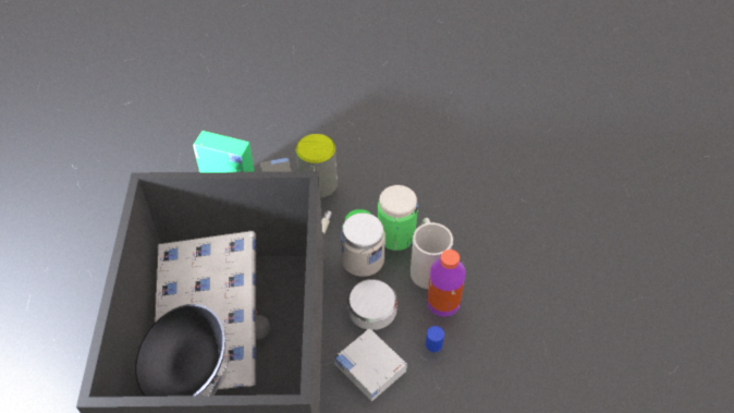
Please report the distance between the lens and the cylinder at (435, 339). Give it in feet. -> approximately 4.1 feet
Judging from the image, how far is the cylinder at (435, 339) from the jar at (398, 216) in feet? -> approximately 0.7 feet
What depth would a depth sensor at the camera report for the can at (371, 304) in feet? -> approximately 4.3 feet
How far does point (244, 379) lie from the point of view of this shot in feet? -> approximately 3.9 feet
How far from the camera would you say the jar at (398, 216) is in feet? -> approximately 4.4 feet
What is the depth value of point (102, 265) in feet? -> approximately 4.6 feet
